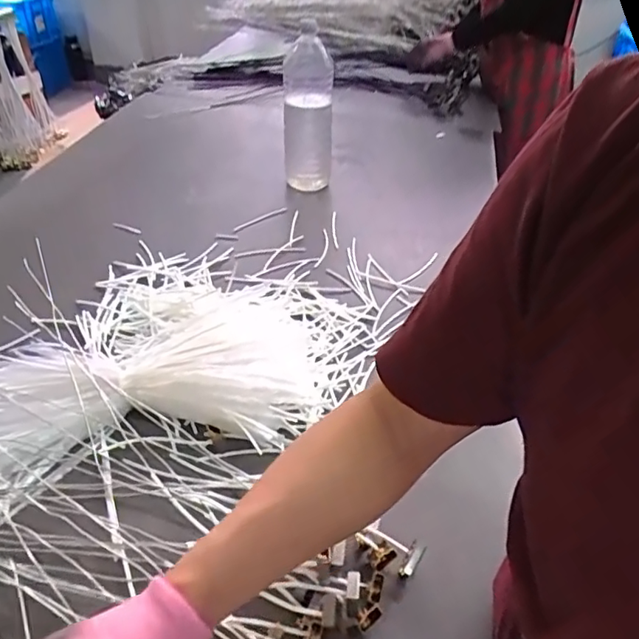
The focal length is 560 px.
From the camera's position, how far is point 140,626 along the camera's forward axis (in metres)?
0.34

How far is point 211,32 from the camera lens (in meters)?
2.15

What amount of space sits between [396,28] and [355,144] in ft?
2.68

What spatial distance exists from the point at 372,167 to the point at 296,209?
0.758 ft

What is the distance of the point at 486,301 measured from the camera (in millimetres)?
329

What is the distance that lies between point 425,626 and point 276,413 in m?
0.27

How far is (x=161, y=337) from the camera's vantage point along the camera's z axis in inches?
29.86

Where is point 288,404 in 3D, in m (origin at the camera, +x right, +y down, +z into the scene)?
(-0.037, 0.103, 0.676)

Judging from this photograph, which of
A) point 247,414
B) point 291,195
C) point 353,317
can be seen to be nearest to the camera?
point 247,414

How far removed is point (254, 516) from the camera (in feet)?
1.26

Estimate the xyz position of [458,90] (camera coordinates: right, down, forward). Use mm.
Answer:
(414, -683, 1667)

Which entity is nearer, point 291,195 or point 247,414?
point 247,414

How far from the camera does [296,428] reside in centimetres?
68.0

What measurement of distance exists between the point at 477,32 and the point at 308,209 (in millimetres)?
806

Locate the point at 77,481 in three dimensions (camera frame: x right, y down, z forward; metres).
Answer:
(-0.268, 0.180, 0.621)

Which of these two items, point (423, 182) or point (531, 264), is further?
point (423, 182)

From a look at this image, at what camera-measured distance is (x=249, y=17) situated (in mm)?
2148

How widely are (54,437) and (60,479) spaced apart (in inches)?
1.99

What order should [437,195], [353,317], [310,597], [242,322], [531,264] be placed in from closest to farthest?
1. [531,264]
2. [310,597]
3. [242,322]
4. [353,317]
5. [437,195]

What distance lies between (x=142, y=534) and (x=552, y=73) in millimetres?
1541

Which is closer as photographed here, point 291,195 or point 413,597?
point 413,597

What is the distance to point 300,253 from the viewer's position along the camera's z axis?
0.99m

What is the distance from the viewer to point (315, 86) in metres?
1.07
